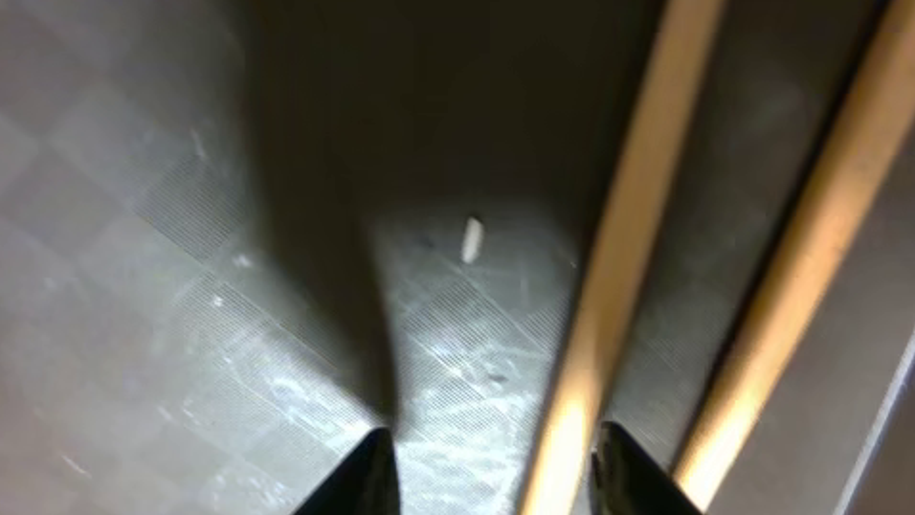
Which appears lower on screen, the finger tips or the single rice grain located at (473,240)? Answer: the finger tips
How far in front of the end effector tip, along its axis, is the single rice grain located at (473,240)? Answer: 10 mm
